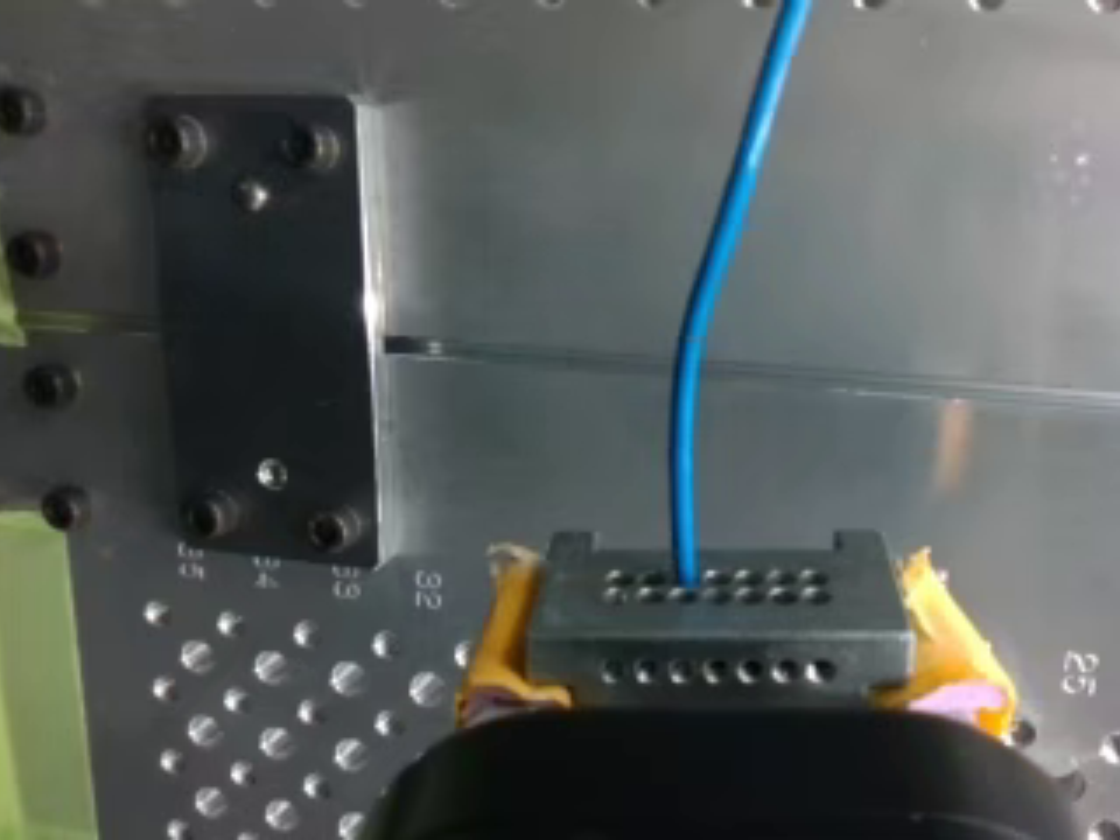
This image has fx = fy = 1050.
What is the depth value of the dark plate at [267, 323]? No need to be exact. Around 23 centimeters.
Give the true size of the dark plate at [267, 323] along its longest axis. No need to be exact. Around 10 centimeters.
